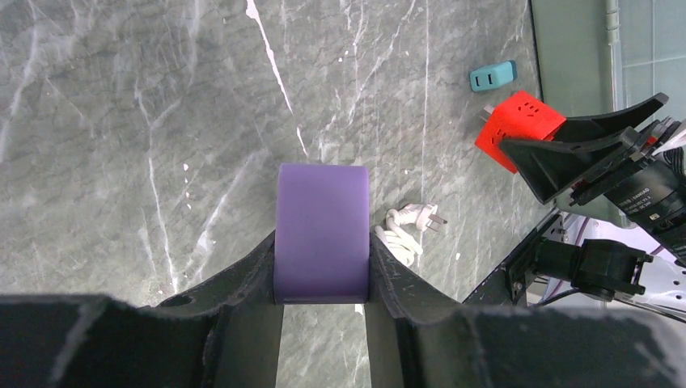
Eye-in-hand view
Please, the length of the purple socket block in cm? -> The real-world length of the purple socket block comes to approximately 4.6 cm.
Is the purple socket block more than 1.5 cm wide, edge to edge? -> Yes.
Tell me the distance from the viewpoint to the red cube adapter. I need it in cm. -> The red cube adapter lies at roughly 36.6 cm from the camera.
